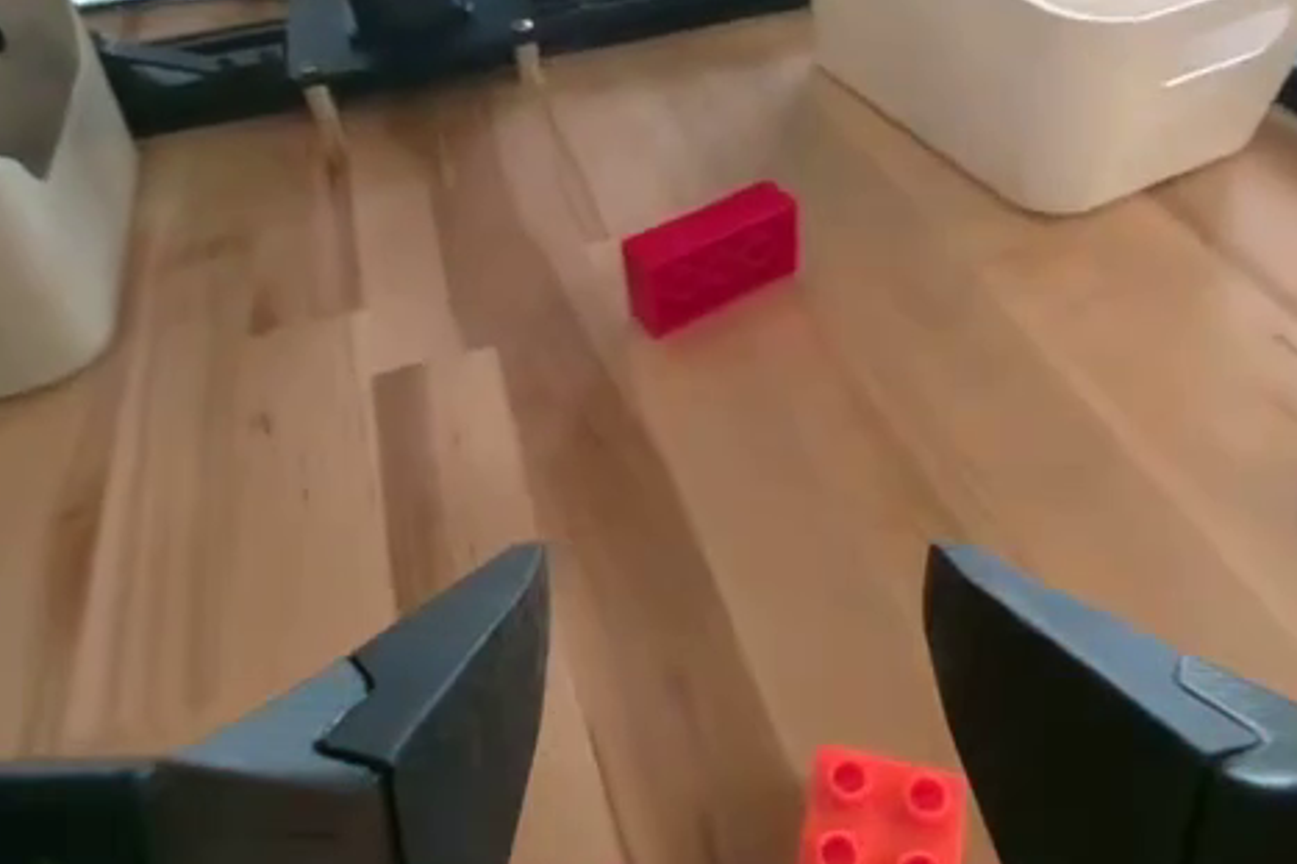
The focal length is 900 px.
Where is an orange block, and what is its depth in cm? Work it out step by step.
Position in the image: (881, 840)
Edges: (802, 833), (963, 843)
Apparent size = sqrt((963 - 802)^2 + (843 - 833)^2) = 161 px
Actual size: about 3.2 cm
Distance = focal length * actual size / apparent size = 900 * 3.2 / 161 = 17.9 cm
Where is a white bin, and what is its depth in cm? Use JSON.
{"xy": [1073, 48], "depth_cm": 30.2}
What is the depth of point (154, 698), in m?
0.236
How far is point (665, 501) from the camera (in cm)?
27.0
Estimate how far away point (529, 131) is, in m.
0.429
